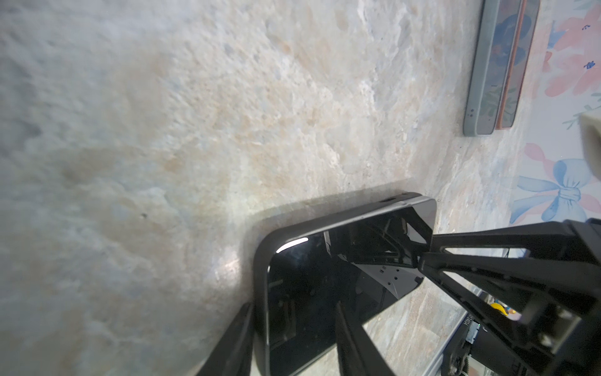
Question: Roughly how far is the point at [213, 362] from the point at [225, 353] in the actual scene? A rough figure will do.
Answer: 4 millimetres

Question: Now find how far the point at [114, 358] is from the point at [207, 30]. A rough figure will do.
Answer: 106 millimetres

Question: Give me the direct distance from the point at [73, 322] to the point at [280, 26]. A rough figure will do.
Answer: 116 millimetres

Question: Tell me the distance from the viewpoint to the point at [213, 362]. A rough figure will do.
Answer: 62 millimetres

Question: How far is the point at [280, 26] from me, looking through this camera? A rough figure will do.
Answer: 84 millimetres

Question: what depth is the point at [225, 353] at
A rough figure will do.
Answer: 65 millimetres

